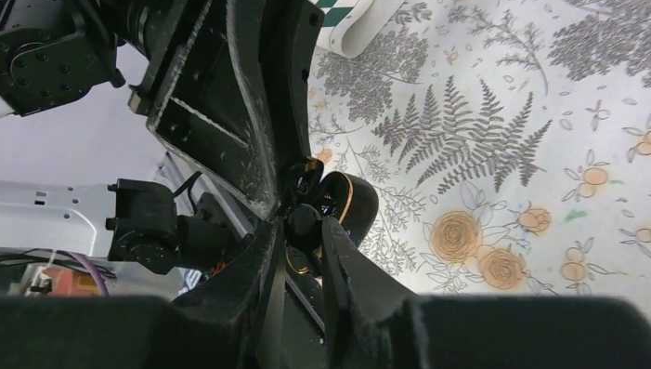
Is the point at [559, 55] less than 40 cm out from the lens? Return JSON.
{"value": true}

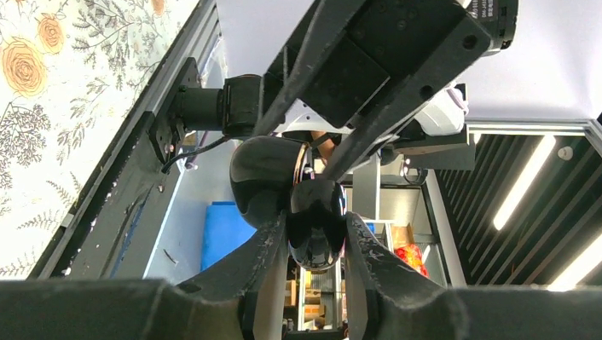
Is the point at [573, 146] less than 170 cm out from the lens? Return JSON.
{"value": false}

